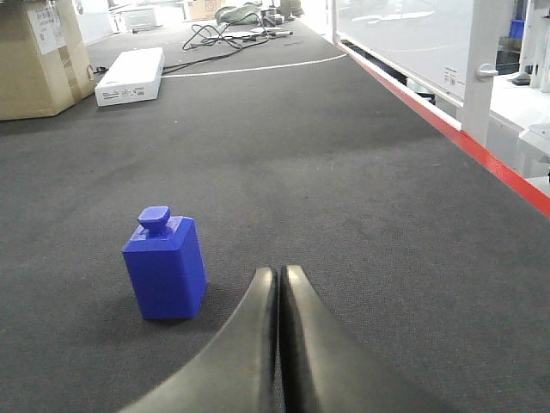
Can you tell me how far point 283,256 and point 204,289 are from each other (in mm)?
84

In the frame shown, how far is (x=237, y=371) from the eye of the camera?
0.073 meters

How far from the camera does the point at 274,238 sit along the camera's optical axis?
1.444ft

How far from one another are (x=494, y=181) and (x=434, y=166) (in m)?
0.076

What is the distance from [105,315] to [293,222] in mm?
207

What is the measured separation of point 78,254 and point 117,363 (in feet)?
0.584

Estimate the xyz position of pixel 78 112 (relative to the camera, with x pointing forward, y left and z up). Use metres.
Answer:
(1.005, 0.461, 0.189)

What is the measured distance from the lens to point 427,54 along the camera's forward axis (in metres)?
0.815

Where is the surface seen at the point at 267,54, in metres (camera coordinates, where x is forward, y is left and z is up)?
(1.494, 0.026, 0.484)

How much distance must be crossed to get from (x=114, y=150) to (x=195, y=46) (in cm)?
122.4

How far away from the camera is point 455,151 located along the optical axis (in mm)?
596

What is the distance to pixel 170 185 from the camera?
58.7cm

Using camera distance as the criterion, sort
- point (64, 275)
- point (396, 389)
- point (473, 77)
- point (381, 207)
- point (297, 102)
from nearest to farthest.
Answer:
point (396, 389)
point (64, 275)
point (381, 207)
point (473, 77)
point (297, 102)

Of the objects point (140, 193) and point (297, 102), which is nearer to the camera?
point (140, 193)

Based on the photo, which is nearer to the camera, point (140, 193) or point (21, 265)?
point (21, 265)

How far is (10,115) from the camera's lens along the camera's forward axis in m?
0.978

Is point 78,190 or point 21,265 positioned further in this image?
point 78,190

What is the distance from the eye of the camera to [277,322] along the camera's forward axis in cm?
10.5

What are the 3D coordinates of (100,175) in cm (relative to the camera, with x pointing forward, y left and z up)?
(64.3, 26.3, 2.6)

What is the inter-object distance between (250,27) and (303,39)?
73.4 centimetres

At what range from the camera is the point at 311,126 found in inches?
29.70

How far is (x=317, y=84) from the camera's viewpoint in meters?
1.022

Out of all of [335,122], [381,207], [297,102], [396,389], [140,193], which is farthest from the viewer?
[297,102]
